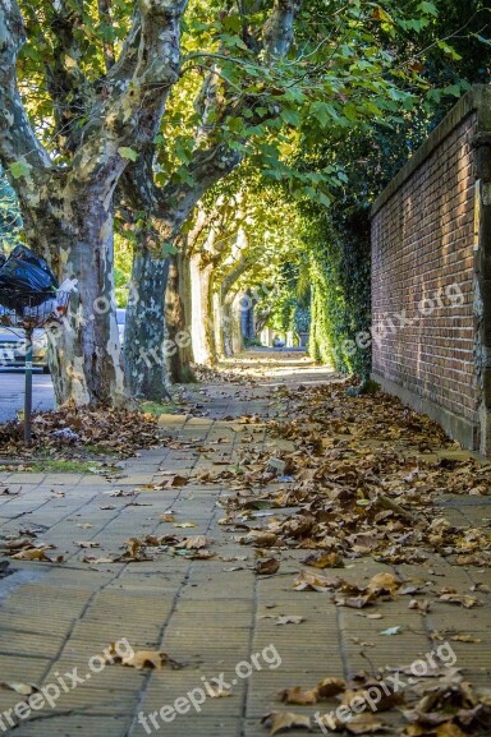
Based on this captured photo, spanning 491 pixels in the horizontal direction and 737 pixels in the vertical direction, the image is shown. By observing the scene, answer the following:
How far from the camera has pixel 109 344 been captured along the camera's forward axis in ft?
46.2

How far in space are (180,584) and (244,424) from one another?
915 cm

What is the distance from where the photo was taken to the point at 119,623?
4585 mm

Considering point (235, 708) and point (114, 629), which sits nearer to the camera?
point (235, 708)

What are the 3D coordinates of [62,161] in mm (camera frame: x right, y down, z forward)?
(-3183, -3594, 18657)

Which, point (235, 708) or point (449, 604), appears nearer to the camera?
point (235, 708)

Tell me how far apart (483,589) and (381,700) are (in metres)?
1.68

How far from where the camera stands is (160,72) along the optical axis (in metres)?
13.1

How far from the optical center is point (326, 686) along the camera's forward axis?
370 centimetres

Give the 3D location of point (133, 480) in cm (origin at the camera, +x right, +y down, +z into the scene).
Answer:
(-99, 99, 952)

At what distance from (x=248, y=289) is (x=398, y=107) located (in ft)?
156

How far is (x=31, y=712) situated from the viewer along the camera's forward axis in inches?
141

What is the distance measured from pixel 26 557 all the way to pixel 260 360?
4019cm

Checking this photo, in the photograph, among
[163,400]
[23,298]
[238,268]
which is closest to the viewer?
[23,298]

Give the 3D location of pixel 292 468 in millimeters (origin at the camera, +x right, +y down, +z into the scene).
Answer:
(412, 880, 9495)

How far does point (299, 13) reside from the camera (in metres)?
18.3

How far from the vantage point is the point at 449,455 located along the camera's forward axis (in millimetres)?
10161

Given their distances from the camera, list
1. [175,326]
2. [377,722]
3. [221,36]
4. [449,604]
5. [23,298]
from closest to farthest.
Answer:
[377,722], [449,604], [23,298], [221,36], [175,326]

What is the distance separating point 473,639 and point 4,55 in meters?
10.7

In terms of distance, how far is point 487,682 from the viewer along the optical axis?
379cm

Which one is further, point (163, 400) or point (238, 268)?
point (238, 268)

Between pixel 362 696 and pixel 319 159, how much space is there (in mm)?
19179

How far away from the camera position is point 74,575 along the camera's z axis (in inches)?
213
